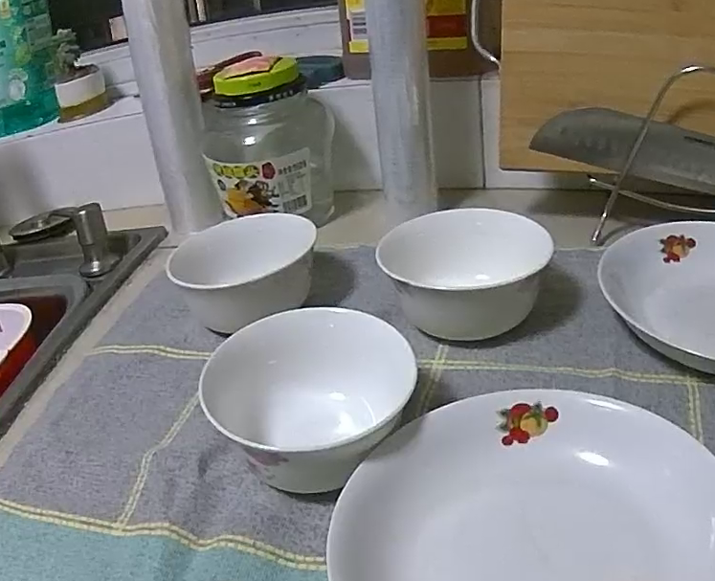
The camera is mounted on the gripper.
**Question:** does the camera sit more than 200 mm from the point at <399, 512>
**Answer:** yep

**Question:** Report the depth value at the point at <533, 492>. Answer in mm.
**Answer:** It's 324 mm away.

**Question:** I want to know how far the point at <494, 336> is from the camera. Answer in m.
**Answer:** It's 0.450 m away.

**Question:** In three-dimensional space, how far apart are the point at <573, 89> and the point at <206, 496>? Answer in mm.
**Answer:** Around 392 mm.

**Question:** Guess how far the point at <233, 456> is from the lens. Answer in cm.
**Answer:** That's 38.4 cm.

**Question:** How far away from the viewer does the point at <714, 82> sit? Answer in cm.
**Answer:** Its depth is about 48.6 cm.

